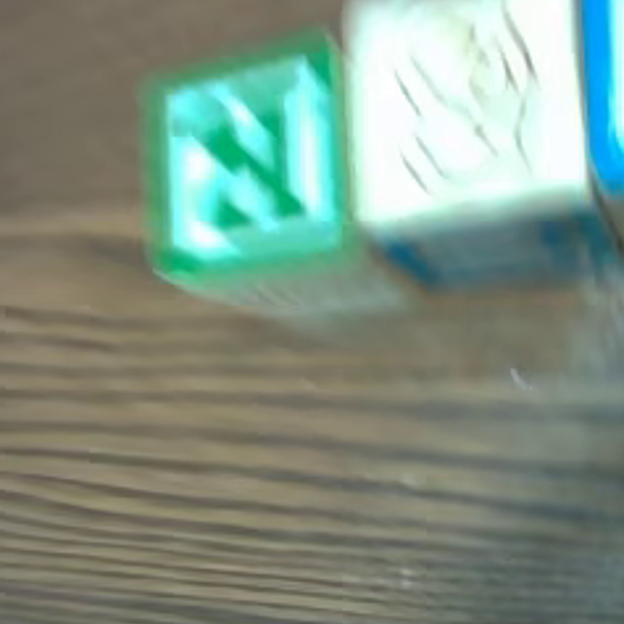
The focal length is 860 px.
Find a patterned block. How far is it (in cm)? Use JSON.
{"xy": [475, 196], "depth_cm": 10.4}
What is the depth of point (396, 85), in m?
0.11
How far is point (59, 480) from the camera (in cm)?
16.1
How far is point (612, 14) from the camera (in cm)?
9.9
